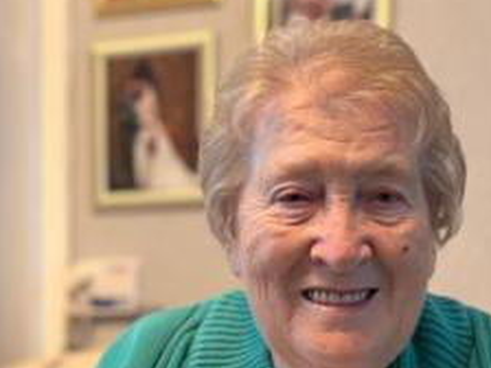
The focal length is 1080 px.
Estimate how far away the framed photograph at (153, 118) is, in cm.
223.6
